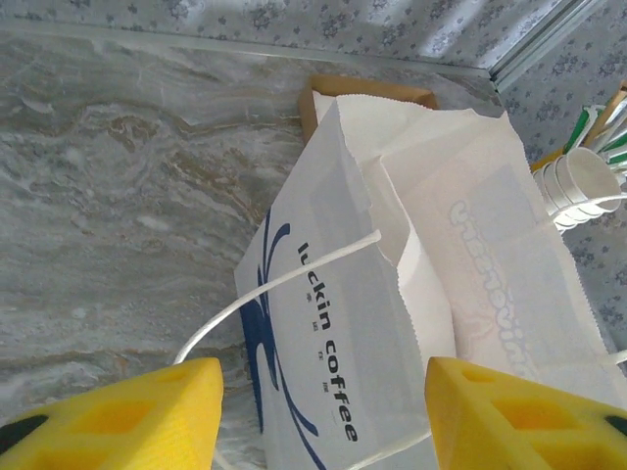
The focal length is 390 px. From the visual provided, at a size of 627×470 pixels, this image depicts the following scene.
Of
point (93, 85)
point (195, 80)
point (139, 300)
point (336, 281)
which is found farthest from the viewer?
point (195, 80)

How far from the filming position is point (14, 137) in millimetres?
397

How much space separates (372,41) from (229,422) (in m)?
0.620

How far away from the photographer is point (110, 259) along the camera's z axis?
0.390 m

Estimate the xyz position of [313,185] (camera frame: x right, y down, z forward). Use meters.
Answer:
(-0.003, -0.027, 0.209)

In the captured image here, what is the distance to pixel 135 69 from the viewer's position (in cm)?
48.0

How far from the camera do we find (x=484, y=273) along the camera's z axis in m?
0.256

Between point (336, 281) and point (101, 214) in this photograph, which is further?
point (101, 214)

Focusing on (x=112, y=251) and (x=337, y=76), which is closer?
(x=112, y=251)

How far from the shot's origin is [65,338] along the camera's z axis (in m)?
0.351

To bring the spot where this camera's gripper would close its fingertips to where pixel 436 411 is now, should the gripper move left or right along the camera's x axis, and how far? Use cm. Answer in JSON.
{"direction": "right", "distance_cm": 2.5}

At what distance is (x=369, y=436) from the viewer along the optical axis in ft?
0.604

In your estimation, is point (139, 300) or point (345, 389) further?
point (139, 300)

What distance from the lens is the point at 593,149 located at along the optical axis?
0.547 m

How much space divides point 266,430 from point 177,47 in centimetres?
48.9

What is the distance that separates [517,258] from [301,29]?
1.698 ft

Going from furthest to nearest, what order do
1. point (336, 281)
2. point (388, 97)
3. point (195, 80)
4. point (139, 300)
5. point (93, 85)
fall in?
point (388, 97) → point (195, 80) → point (93, 85) → point (139, 300) → point (336, 281)

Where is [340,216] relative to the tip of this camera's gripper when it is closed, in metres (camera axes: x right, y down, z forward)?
(0.009, -0.044, 0.091)

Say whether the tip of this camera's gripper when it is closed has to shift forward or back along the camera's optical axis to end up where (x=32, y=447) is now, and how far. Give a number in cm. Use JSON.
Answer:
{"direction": "back", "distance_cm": 3.7}

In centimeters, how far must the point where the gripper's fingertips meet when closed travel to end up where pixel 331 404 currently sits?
13.8

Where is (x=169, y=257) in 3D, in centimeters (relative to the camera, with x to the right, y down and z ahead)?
(-16.0, 2.3, 41.4)

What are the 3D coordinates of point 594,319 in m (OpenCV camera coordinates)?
(0.139, 0.042, 0.192)

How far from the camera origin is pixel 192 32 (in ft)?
1.792

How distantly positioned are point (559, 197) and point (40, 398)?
0.578m

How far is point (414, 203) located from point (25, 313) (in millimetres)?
360

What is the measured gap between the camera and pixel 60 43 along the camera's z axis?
454 millimetres

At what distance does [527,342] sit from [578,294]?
0.155 ft
